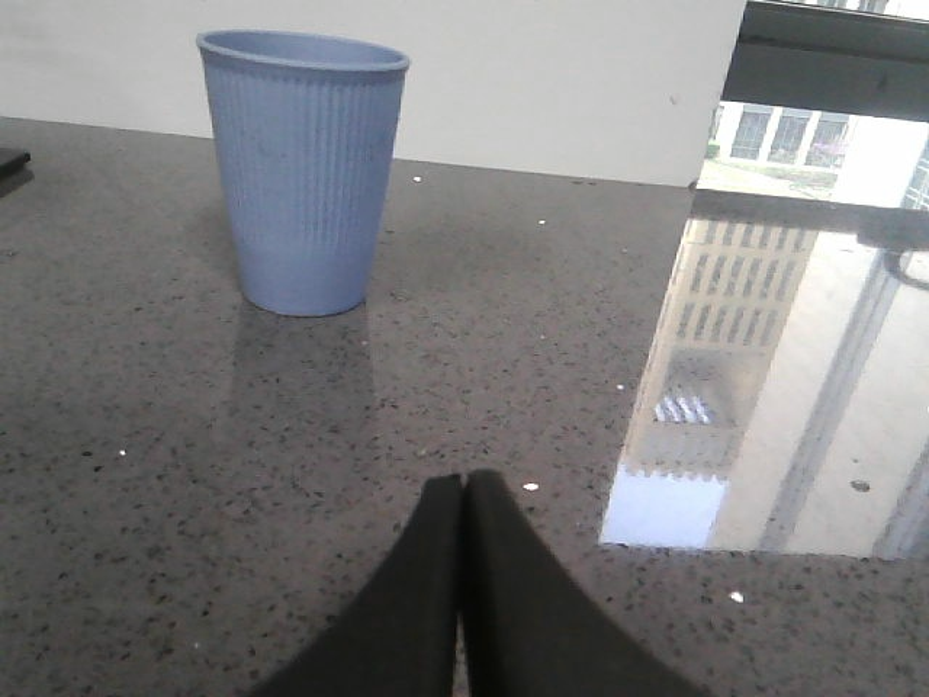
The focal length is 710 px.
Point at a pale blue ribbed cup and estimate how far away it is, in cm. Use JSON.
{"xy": [305, 105], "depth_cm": 25.9}
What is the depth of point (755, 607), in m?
0.198
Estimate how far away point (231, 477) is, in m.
0.219
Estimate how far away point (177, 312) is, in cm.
30.4
